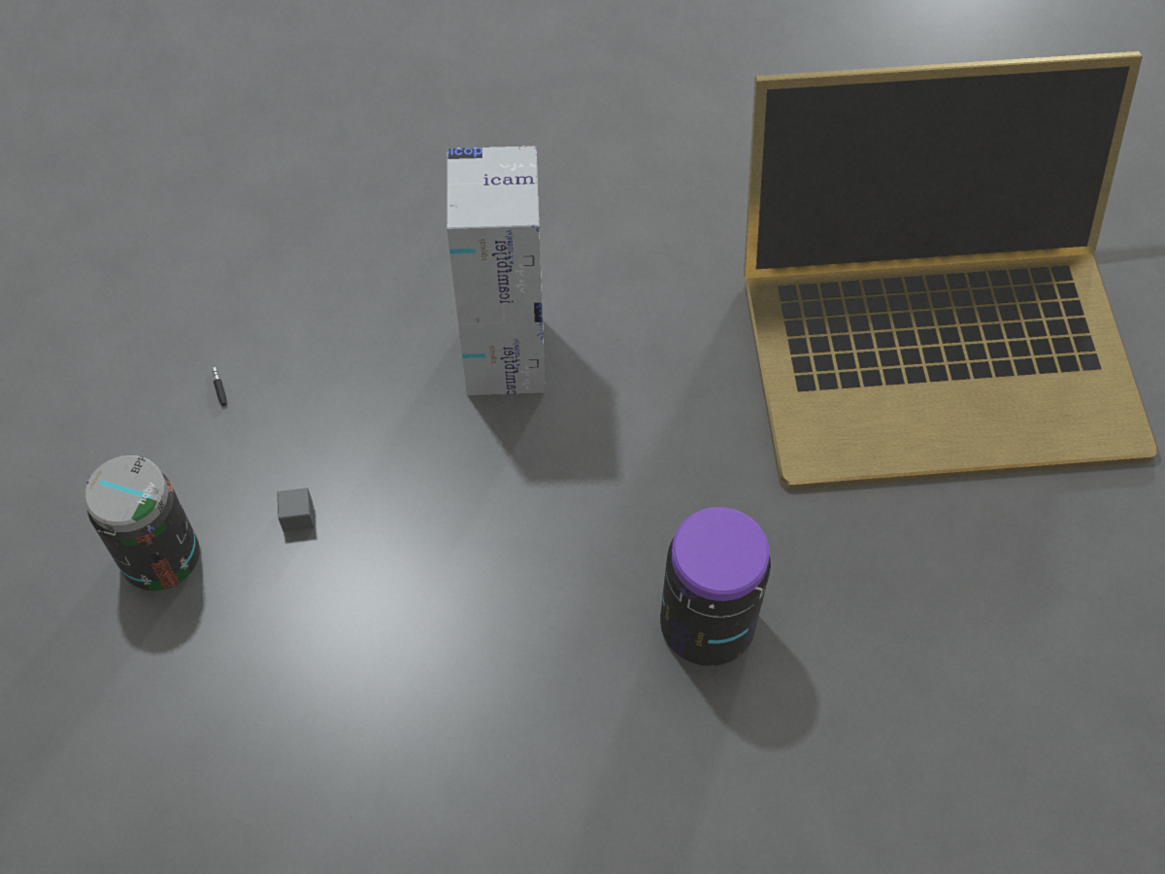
Question: What's the camera depth reading for the laptop located at (939, 270)? Reply in plain English.
Answer: The range from the camera to the laptop located at (939, 270) is 133 centimeters.

Question: Quick one: how much further out is the plug located at (219, 387) than the jar located at (142, 522)? Reply in plain English.
Answer: From the viewpoint, the plug located at (219, 387) is farther than the jar located at (142, 522) by approximately 18 centimeters.

Question: Give me the range from the camera to the box located at (496, 267). Reply in plain English.
Answer: The camera sees the box located at (496, 267) at a depth of 112 centimeters.

Question: Let me check the distance from the plug located at (219, 387) to the laptop located at (939, 270). Reply in plain English.
Answer: The actual distance between the plug located at (219, 387) and the laptop located at (939, 270) is close to 64 centimeters.

Question: I want the one farther from the camera, the surface at (873, 48) or the surface at (829, 359). Reply in plain English.
Answer: Of the surface at (873, 48) and the surface at (829, 359), the camera is farther from the surface at (873, 48).

Question: Give an estimate of the distance between the surface at (769, 532) and the box located at (496, 267). Reply in plain English.
Answer: distance from the surface at (769, 532) to the box located at (496, 267) is roughly 31 centimeters

